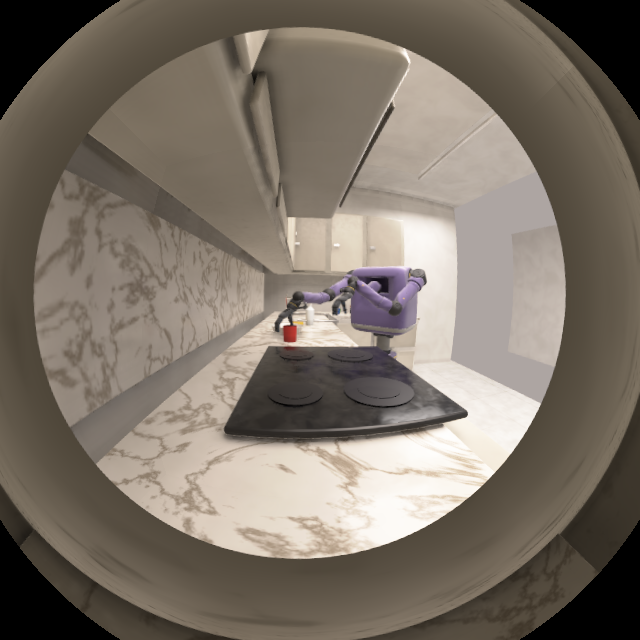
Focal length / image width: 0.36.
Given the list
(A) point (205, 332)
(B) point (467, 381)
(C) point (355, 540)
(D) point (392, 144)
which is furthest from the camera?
(B) point (467, 381)

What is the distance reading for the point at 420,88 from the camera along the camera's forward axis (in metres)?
0.980

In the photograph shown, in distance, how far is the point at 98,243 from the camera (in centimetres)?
34.5

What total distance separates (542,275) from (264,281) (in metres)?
5.778

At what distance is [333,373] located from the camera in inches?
27.89

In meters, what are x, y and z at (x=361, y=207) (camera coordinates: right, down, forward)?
(0.679, -1.841, 3.368)

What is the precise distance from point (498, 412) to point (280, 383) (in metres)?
2.559

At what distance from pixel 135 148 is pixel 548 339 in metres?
6.018

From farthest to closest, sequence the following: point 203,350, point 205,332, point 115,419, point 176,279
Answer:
1. point 203,350
2. point 205,332
3. point 176,279
4. point 115,419

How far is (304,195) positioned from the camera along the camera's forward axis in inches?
32.72

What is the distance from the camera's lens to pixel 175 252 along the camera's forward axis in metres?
0.759

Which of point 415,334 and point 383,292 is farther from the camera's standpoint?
point 415,334

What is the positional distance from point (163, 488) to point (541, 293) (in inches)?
237.96

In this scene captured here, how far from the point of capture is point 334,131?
0.417m

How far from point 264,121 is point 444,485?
2.266 feet

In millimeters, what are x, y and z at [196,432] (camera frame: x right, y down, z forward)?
(-248, 226, 371)

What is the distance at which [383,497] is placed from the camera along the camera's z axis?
0.243 meters

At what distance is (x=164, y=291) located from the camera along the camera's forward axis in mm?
705

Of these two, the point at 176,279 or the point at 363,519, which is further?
the point at 176,279

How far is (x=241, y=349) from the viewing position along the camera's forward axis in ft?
3.443

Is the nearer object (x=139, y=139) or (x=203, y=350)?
(x=139, y=139)

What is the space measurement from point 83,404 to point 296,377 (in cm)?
60.4

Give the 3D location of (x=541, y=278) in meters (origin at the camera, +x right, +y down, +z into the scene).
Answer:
(4.908, -0.920, 3.267)
